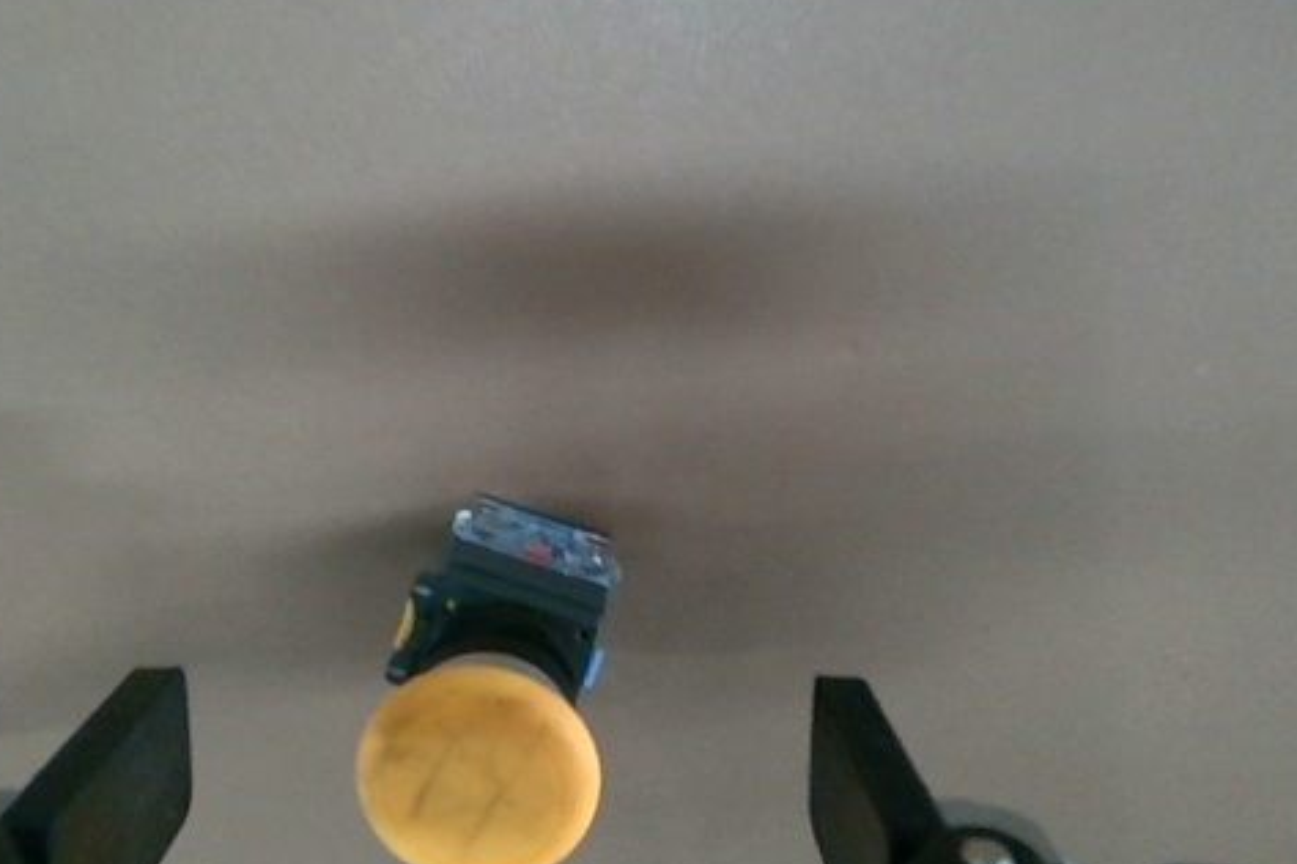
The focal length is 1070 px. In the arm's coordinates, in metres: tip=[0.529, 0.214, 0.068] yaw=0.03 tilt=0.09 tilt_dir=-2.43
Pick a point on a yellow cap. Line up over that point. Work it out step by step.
Yellow cap: at (478, 777)
Spot straight below the gripper: (511, 696)
Offset right in the picture ~ -0.005 m
Offset up in the picture ~ -0.012 m
Picture right, in the arm's axes = (cos(yaw), sin(yaw)) = (cos(0.03), sin(0.03)) = (1.000, 0.030)
Picture up, in the arm's axes = (-sin(yaw), cos(yaw)) = (-0.030, 1.000)
Move = offset right * picture right + offset up * picture up = -0.005 * (1.000, 0.030) + (-0.012) * (-0.030, 1.000) = (-0.005, -0.012) m
Target = tip + move = (0.529, 0.214) + (-0.005, -0.012) = (0.524, 0.202) m
Distance to move = sqrt((-0.005)**2 + (-0.012)**2) = 0.013 m
Already lined up (within 0.02 m)? 0.013 < 0.02, so yes
